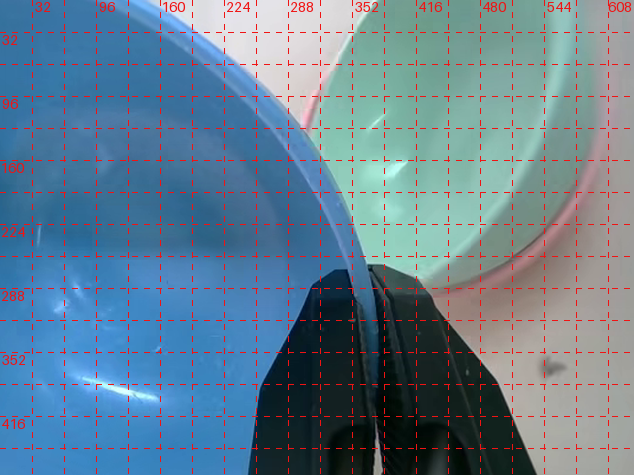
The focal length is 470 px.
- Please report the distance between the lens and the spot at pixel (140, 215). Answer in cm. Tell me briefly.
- Estimated at 13.0 cm.
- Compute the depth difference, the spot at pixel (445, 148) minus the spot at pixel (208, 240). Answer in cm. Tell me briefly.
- 9.9 cm farther.
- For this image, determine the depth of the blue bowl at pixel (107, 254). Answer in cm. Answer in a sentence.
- It's 13.8 cm away.
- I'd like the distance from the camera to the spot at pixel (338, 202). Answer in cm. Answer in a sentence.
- The depth is 7.5 cm.
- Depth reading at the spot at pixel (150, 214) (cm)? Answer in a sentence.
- I'd estimate 12.9 cm.
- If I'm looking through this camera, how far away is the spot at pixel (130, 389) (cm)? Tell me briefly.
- Looks like 14.0 cm.
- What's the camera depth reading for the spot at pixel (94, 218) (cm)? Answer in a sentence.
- It's about 13.4 cm away.
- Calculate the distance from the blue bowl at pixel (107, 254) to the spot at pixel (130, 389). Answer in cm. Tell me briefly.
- Best guess: 4.1 cm.
